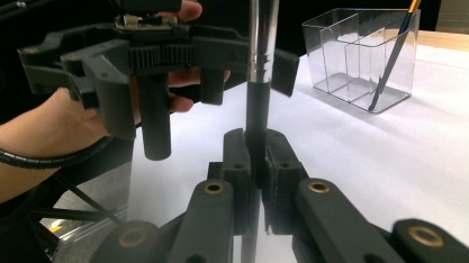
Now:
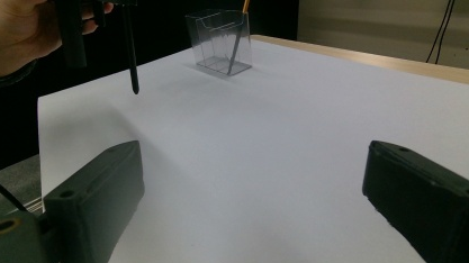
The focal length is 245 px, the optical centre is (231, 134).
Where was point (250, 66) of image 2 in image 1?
[408, 96]
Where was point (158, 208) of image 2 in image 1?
out of view
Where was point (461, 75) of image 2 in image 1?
out of view
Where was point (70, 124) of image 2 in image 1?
[160, 179]
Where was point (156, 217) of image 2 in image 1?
out of view
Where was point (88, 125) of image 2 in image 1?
[179, 186]
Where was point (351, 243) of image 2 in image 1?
out of view
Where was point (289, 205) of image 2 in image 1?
out of view
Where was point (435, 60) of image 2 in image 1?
out of view
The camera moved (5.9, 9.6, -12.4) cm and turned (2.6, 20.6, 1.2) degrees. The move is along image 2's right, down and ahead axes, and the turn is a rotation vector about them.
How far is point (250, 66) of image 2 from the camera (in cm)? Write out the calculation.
Same point in image 1: (408, 96)
Lens distortion: small
With the camera's turn undone = (408, 96) rotated by (-2.6, -20.6, -1.2) degrees = (297, 110)
Disparity in x = 297 - 250 = 47 px
Pixels from centre = 297 - 231 = 66 px
Depth = (focal length · move right - pixels from centre · move ahead) / disparity = (245 · 5.9 - 66 · (-12.4)) / 47 = (1445.5 - (-818.4)) / 47 = 2263.9 / 47 = 48.2 cm
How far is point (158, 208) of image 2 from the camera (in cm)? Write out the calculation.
Same point in image 1: out of view, so can't triangulate
Depth ≈ 23.2 cm
